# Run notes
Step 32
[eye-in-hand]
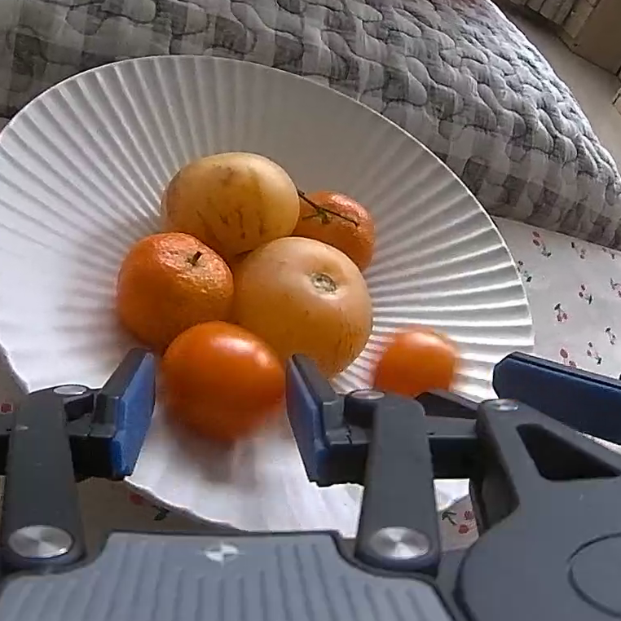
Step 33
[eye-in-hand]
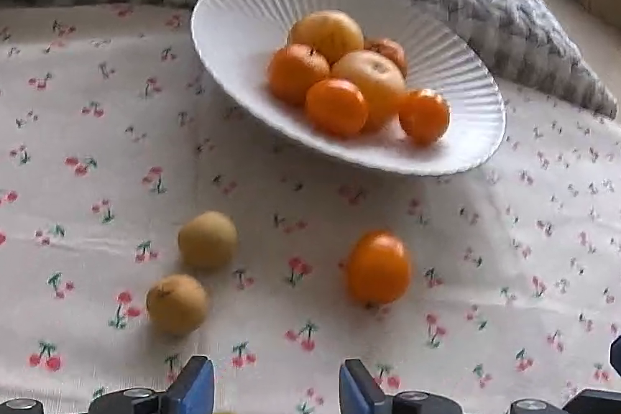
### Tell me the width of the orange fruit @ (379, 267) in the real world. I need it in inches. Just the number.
1.3

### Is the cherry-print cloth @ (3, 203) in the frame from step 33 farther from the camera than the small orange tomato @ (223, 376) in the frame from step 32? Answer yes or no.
yes

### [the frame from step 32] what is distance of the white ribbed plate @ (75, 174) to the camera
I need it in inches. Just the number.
8.6

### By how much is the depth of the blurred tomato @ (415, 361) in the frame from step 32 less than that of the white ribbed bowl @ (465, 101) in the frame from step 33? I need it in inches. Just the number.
6.4

